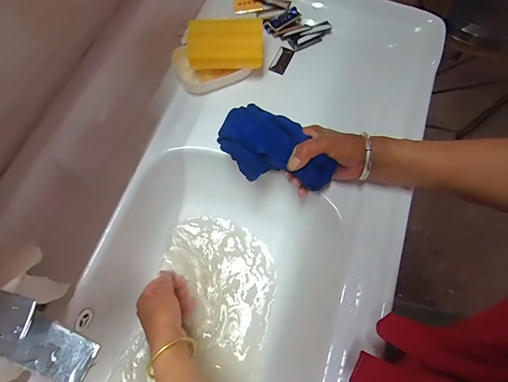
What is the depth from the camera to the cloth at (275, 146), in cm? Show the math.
Edge pixels: (221, 126), (330, 181)
Real size across the view ≈ 15.1 cm
Size in the image = √((330 − 221)² + (181 − 126)²) = 122 px
Focal length ≈ 330 px
Depth = focal length × real size / size in the image = 330 × 15.1 / 122 = 40.8 cm
